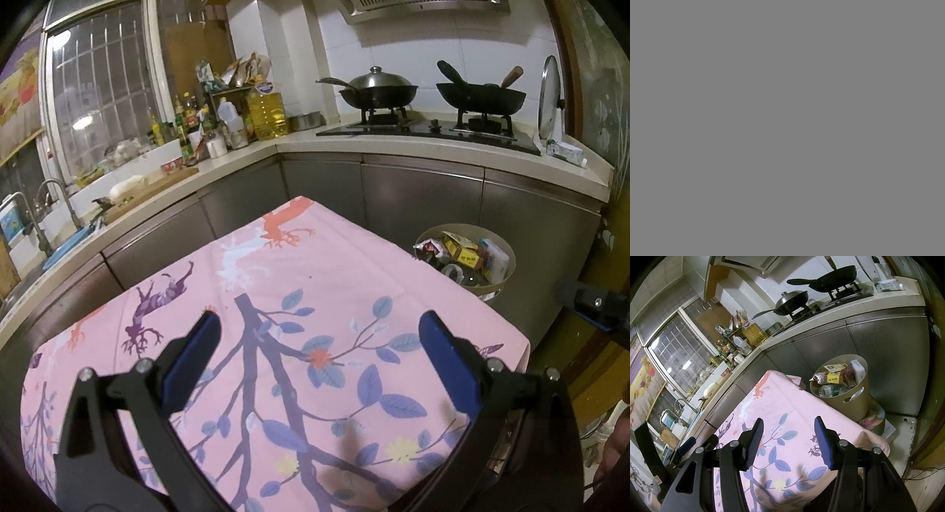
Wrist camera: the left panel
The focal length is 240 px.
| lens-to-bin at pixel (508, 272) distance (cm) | 35.7 |
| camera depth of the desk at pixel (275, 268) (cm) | 42.8 |
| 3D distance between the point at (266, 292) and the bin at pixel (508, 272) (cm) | 44.6 |
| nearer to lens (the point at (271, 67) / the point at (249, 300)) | point at (249, 300) |
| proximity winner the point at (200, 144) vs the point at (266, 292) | point at (266, 292) |
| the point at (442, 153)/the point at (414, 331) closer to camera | point at (414, 331) |
